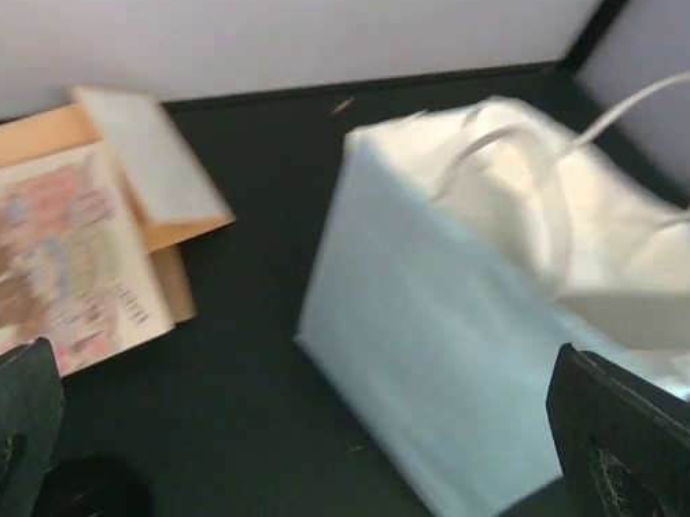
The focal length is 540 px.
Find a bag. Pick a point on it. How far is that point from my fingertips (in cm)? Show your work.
Where the fingertips would meet: pixel (306, 377), depth ≈ 9.6 cm
Bag: pixel (623, 280), depth ≈ 36.8 cm
Forward = object depth − fingertip depth = 36.8 − 9.6 = 27.2 cm
Right of the fingertips ≈ 22.0 cm
Down from the fingertips ≈ 2.8 cm
Distance = √(forward² + right² + down²) = √(27.2² + 22.0² + 2.8²) = 35.1 cm
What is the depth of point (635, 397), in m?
0.072
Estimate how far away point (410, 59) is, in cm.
79.7
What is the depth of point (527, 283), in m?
0.270
